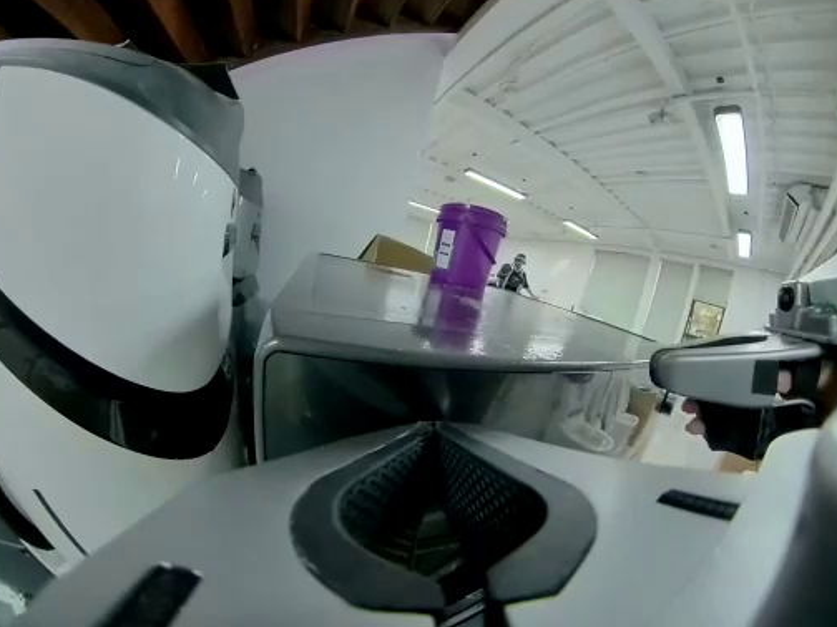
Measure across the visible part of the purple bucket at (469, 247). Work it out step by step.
Physical span ≈ 13.8 cm
Opposite edges: (435, 243), (496, 255)
Apparent span = √((496 - 435)² + (255 - 243)²) = 62 px
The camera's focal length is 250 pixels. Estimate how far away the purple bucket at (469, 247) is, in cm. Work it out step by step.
Depth = focal length × physical span / apparent span = 250 × 13.8 / 62 = 55.6 cm
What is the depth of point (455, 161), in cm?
391.1
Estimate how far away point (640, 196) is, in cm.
297.3
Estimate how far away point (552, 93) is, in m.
1.789
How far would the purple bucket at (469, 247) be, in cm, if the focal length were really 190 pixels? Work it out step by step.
Depth = focal length × physical span / apparent span = 190 × 13.8 / 62 = 42.3 cm
